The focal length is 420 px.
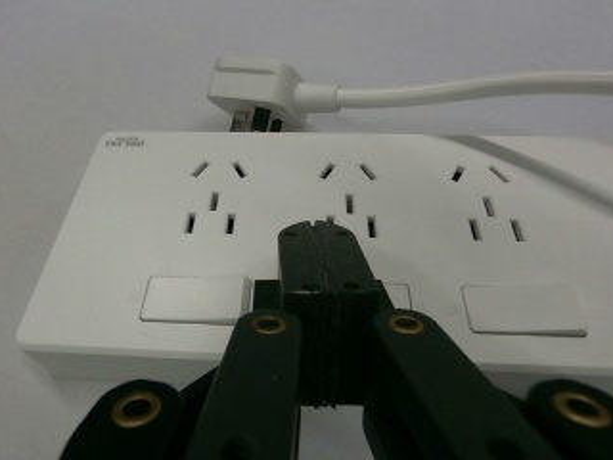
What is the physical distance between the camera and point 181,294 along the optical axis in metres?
0.113

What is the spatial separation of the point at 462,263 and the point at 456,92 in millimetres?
59

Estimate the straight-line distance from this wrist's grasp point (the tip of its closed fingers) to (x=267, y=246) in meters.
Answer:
0.017

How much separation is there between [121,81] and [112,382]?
0.511 ft

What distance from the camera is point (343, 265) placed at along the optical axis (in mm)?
85

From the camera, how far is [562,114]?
0.198 meters

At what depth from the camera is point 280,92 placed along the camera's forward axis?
15.4 cm

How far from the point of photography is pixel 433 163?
0.145 metres

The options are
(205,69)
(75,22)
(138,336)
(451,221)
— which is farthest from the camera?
(75,22)

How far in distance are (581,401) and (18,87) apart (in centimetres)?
25.6

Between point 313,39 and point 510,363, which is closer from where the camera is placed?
point 510,363

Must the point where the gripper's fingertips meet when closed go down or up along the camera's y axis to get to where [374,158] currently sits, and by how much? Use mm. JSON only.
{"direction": "up", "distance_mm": 31}

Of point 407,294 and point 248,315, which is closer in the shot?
point 248,315

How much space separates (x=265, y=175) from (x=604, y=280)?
103mm

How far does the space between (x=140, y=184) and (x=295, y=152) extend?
54mm

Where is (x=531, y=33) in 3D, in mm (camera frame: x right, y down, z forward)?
(125, -109, 239)

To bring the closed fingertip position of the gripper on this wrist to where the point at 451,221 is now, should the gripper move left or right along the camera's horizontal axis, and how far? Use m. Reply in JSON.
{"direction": "right", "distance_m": 0.043}

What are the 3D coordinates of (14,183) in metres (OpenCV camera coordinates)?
(-0.123, -0.020, 0.166)

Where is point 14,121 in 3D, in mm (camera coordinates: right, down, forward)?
(-140, -52, 189)

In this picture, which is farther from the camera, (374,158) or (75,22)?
(75,22)

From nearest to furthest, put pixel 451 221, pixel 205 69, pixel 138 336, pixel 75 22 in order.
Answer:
pixel 138 336 < pixel 451 221 < pixel 205 69 < pixel 75 22

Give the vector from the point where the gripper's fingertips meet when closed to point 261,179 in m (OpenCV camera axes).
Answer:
(-0.016, -0.023, 0.026)

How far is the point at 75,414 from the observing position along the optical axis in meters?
0.116

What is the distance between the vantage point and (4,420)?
114mm

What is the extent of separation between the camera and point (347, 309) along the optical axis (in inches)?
3.05

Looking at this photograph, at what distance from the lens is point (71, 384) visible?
4.76 inches
